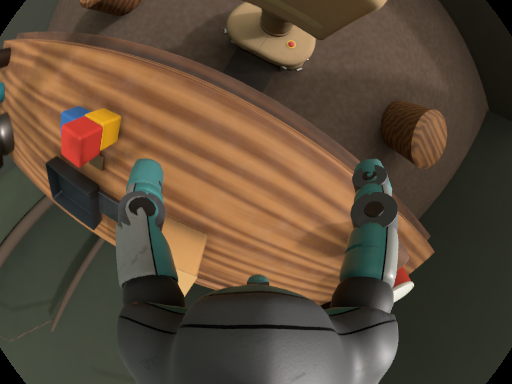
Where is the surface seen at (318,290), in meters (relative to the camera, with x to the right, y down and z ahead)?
(0.237, 0.374, 0.587)

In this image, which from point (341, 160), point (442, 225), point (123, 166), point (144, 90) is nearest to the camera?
point (144, 90)

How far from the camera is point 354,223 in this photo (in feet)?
0.226

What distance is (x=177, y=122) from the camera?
0.276 m

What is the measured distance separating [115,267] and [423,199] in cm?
394.2

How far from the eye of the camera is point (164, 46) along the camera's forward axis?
0.845m

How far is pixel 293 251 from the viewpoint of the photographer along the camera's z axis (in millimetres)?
450

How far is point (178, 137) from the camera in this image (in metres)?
0.291

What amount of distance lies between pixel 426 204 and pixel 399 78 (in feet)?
5.252

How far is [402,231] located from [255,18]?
1.113 meters

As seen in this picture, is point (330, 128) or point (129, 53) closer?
point (129, 53)

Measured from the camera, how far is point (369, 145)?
4.018 ft

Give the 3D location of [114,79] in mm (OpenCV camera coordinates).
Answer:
(-267, -213, 219)

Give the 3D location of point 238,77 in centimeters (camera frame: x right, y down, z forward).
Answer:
(-10.7, -70.2, 95.0)

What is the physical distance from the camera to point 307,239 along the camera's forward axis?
0.424 metres

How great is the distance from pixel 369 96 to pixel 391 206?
141.9 centimetres

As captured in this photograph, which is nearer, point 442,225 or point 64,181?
point 64,181

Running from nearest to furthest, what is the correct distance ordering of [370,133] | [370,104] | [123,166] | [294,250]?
1. [123,166]
2. [294,250]
3. [370,104]
4. [370,133]

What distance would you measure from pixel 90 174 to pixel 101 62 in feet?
0.917

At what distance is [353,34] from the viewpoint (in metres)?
0.773

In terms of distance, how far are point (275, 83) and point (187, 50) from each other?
2.117ft

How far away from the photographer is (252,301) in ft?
0.089

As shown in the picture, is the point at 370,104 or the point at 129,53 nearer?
the point at 129,53
